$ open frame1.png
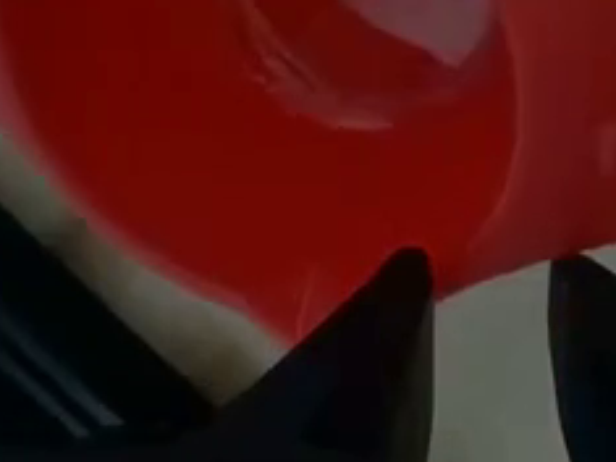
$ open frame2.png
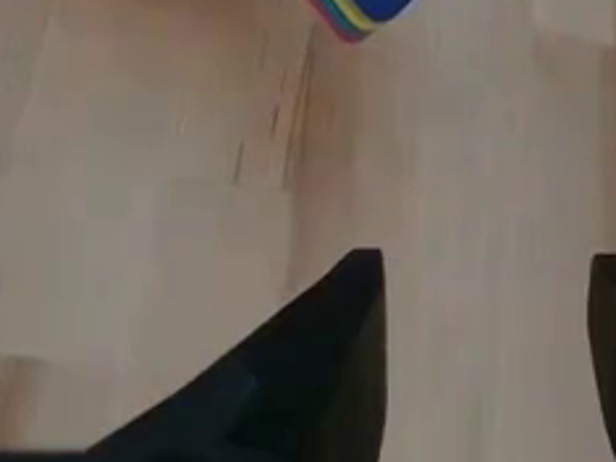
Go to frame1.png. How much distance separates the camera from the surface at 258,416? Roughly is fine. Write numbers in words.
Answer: seven centimetres
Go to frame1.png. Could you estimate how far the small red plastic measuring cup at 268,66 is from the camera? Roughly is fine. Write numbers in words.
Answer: fourteen centimetres
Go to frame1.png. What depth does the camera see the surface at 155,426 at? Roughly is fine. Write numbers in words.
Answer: twenty-two centimetres
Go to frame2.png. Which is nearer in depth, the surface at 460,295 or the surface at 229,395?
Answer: the surface at 229,395
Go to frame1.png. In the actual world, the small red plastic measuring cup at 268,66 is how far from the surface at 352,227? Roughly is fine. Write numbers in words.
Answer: three centimetres
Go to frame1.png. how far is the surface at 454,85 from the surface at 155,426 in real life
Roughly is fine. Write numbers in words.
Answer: twelve centimetres
